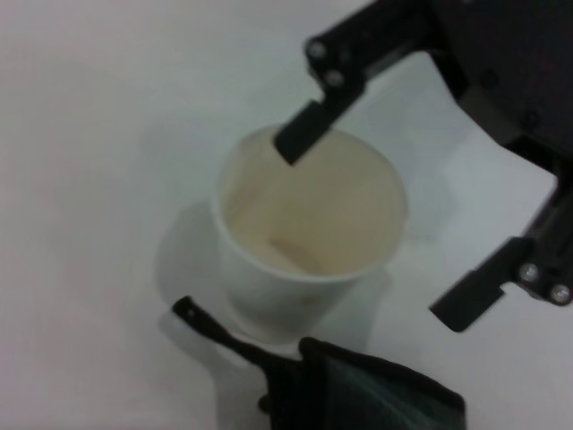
<question>Say the depth of pixel (x=110, y=332).</question>
<answer>Approximately 235mm.</answer>
<question>Along the viewing direction, how far away is pixel (x=431, y=124)?</question>
<answer>Approximately 344mm.</answer>
<question>What depth would a depth sensor at the camera report for pixel (x=12, y=117)?</question>
<answer>Approximately 286mm.</answer>
<question>Checking: how far is pixel (x=50, y=172) from pixel (x=110, y=332)?</question>
<answer>Approximately 91mm.</answer>
<question>What's the z-distance of pixel (x=111, y=59) from the camera?</question>
<answer>Approximately 322mm.</answer>
<question>How far away from the viewer does pixel (x=527, y=193) sit?</question>
<answer>Approximately 327mm.</answer>
